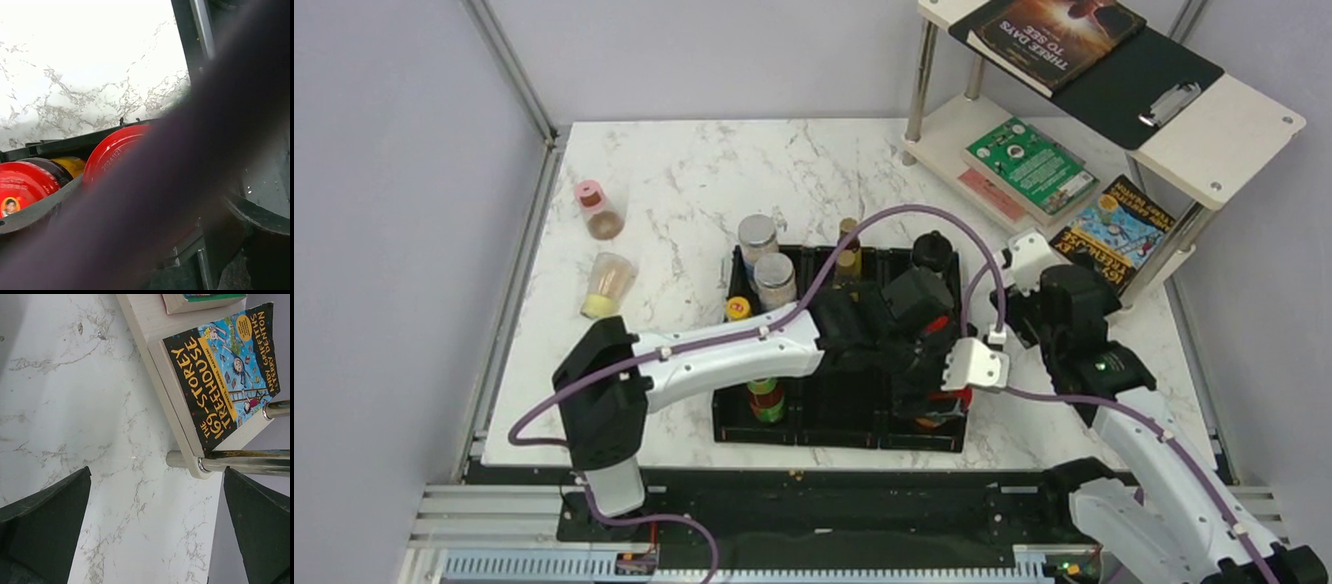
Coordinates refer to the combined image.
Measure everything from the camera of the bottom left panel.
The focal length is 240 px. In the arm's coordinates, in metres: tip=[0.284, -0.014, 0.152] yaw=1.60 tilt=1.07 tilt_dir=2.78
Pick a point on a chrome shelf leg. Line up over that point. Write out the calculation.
Chrome shelf leg: pixel (283, 460)
Going straight down, the gripper lands at: (85, 467)
Error right in the image ≈ 0.114 m
Error up in the image ≈ 0.007 m
Image right, in the arm's axes = (cos(yaw), sin(yaw)) = (cos(1.60), sin(1.60)) = (-0.029, 1.000)
Image up, in the arm's axes = (-sin(yaw), cos(yaw)) = (-1.000, -0.029)
Move = error right · image right + error up · image up = 0.114 · (-0.029, 1.000) + 0.007 · (-1.000, -0.029) = (-0.010, 0.114) m
New position = tip + move = (0.284, -0.014) + (-0.010, 0.114) = (0.274, 0.100) m
Distance to move = √((-0.010)² + 0.114²) = 0.114 m
Already lined up (within 0.02 m)? 0.114 ≥ 0.02, so no
